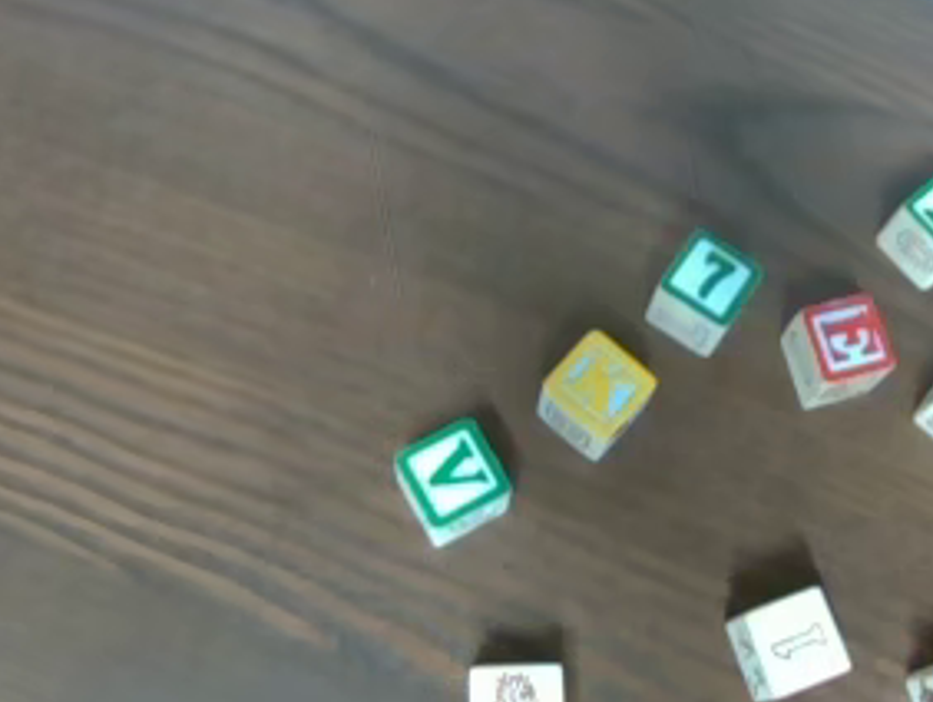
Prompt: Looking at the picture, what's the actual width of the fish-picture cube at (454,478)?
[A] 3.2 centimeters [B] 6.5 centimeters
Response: [A] 3.2 centimeters

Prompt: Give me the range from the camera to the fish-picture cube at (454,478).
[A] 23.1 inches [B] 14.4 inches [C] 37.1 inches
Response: [B] 14.4 inches

